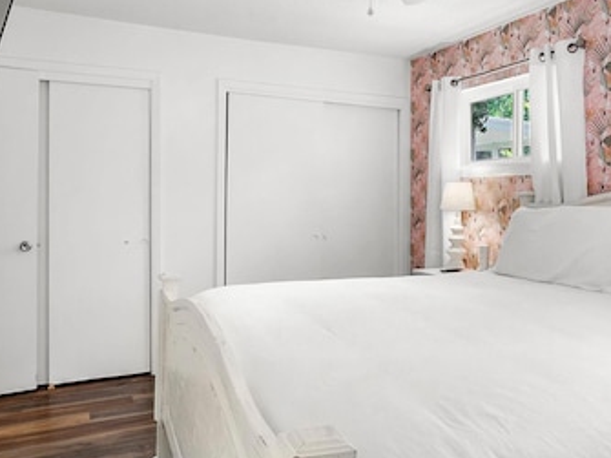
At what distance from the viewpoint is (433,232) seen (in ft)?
14.0

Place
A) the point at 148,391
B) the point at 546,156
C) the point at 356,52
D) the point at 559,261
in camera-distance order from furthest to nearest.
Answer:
the point at 356,52
the point at 148,391
the point at 546,156
the point at 559,261

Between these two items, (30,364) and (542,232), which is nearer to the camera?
(542,232)

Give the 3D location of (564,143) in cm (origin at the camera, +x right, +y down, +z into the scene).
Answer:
(148, -49, 308)

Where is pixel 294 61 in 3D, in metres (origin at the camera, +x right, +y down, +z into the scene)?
(-0.06, -1.29, 4.41)

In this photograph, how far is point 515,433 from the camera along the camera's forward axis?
1.09 meters

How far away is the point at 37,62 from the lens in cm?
384

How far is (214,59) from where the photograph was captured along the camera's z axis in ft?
13.8

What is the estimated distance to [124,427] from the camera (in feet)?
10.6

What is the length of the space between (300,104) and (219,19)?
0.91m

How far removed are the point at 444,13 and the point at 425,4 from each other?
22 cm

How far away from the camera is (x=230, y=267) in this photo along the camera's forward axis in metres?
4.36

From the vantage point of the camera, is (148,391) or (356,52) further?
(356,52)

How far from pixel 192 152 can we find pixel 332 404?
10.5 ft

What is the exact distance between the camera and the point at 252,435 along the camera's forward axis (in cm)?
112

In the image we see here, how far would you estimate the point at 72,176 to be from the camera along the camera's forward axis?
3985mm

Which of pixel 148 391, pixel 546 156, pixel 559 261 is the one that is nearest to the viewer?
pixel 559 261

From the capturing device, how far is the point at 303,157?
450 centimetres

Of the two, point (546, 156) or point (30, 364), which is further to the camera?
point (30, 364)

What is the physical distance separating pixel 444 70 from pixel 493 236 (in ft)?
4.55

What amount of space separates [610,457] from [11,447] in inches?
112

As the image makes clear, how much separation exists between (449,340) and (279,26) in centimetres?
285

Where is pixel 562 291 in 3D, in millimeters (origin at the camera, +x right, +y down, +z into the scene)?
(1165, 281, 2462)
